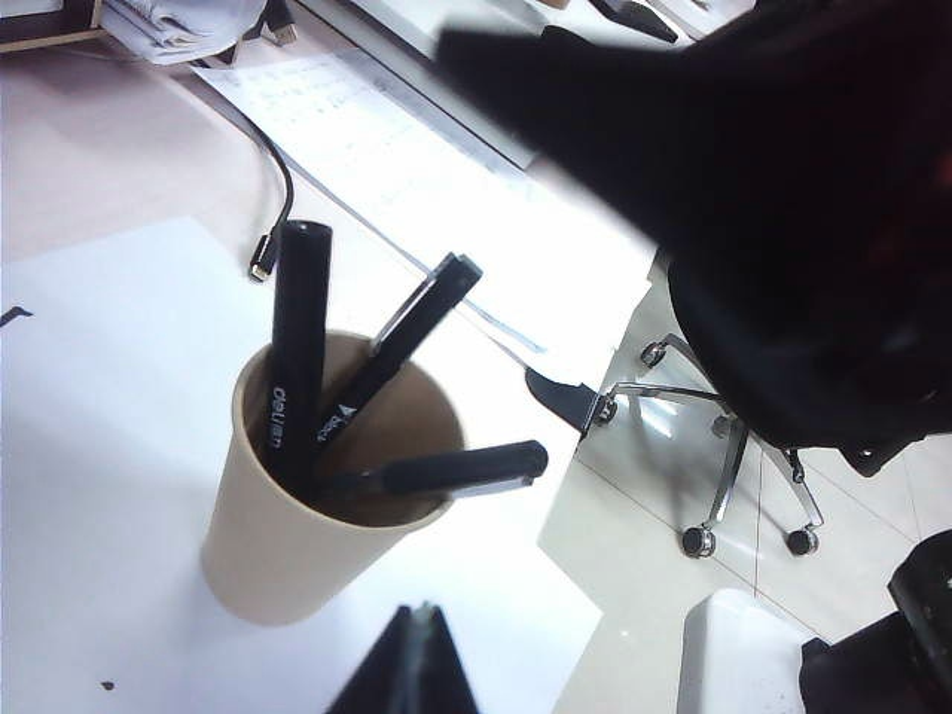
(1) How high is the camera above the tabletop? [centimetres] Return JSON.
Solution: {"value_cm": 25.2}
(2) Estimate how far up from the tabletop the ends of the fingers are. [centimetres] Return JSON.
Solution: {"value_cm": 16.5}
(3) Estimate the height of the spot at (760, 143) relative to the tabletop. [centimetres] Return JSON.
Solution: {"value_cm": 22.6}
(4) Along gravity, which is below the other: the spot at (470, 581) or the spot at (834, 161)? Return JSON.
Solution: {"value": "spot at (470, 581)"}
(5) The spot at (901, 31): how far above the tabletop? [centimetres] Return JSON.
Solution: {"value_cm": 25.0}
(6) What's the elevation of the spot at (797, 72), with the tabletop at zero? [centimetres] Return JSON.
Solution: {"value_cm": 23.7}
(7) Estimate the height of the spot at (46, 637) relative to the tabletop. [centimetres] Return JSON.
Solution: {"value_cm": 0.0}
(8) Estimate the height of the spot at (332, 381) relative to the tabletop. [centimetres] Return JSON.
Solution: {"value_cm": 8.0}
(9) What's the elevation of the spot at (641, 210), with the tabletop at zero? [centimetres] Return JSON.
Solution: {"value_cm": 20.6}
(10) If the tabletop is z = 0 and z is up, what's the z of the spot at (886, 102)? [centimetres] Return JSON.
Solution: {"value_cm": 24.1}
